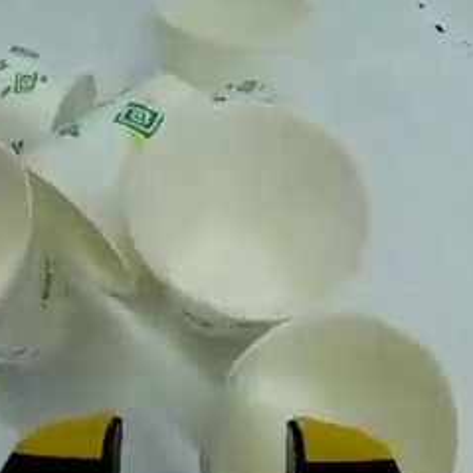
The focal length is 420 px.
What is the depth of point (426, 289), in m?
0.195
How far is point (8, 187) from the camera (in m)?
0.119
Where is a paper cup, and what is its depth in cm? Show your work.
Position in the image: (248, 216)
Endpoints: (178, 117), (316, 304)
Apparent size = √((316 − 178)² + (304 − 117)²) = 232 px
Actual size ≈ 6.8 cm
Depth = focal length × actual size / apparent size = 420 × 6.8 / 232 = 12.3 cm
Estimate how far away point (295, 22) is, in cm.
16.1
